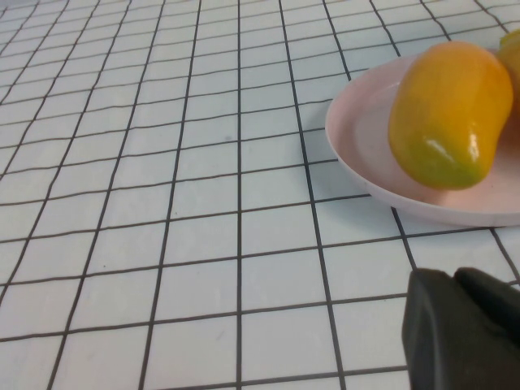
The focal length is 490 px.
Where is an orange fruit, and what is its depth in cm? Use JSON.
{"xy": [450, 114], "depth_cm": 26.2}
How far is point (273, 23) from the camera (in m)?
0.53
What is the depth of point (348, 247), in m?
0.28
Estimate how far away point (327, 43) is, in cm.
47.1
